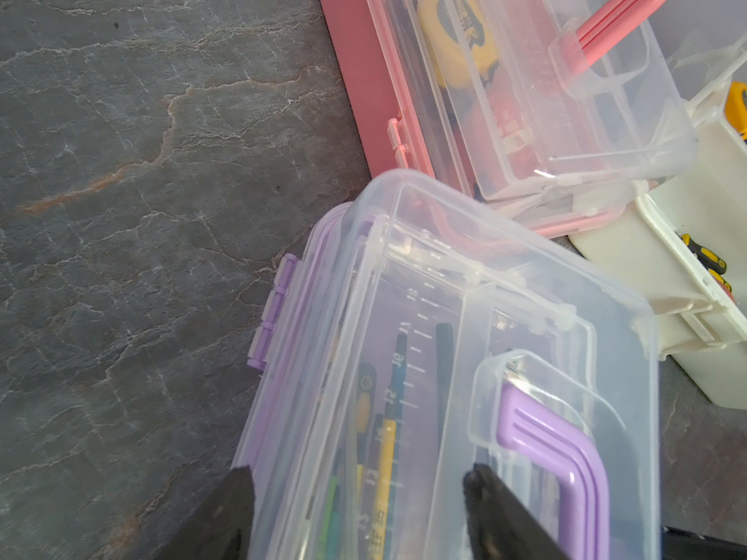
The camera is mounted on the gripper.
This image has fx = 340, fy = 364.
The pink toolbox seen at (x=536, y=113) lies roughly 7.2 in from the fingertips.
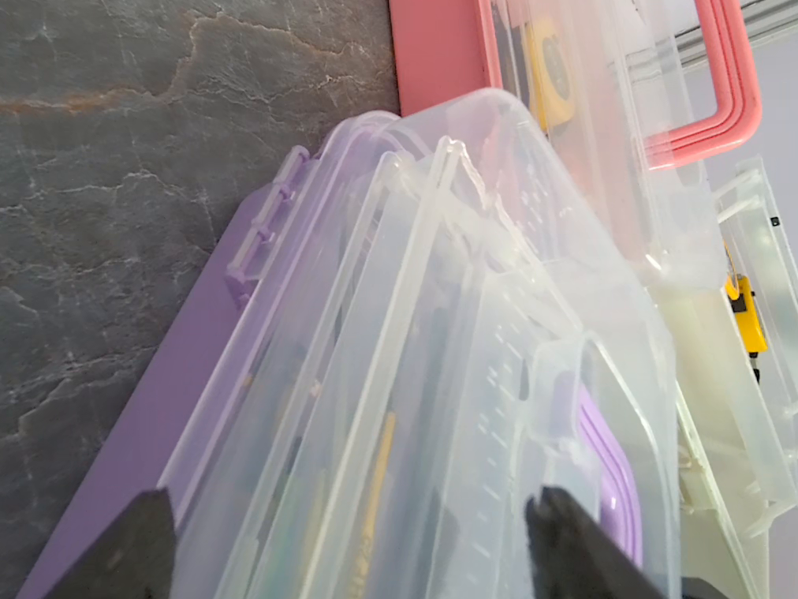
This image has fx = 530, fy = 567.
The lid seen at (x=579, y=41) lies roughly 9.8 in from the fingertips.
